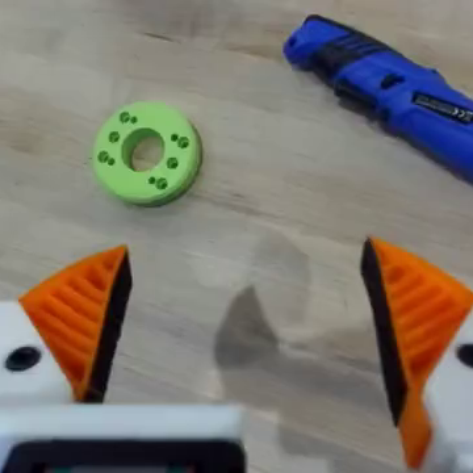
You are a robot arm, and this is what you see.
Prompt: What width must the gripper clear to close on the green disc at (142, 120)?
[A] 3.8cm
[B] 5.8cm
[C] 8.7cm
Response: [C]

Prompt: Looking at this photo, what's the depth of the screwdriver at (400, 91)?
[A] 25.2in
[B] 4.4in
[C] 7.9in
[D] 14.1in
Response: [D]

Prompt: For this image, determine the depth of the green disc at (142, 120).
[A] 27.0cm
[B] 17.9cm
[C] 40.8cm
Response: [C]

